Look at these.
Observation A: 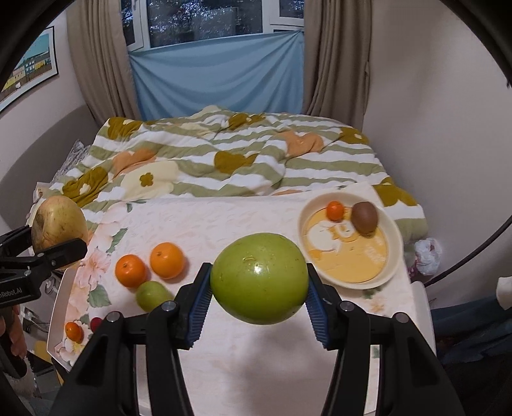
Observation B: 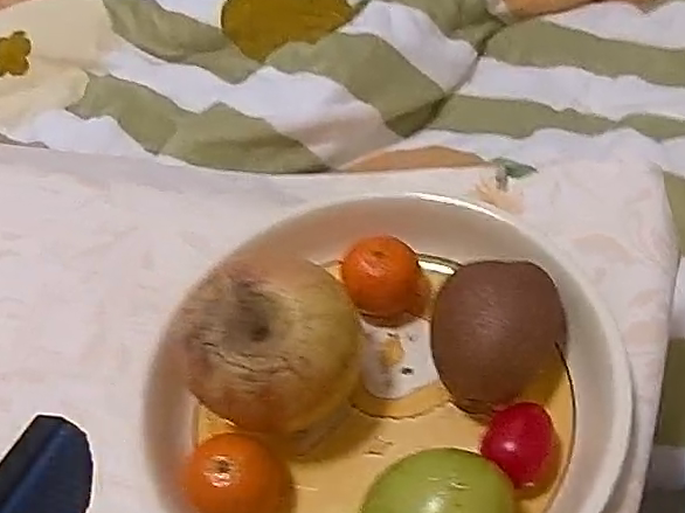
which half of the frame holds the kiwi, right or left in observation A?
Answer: Right.
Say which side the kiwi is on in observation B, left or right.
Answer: Right.
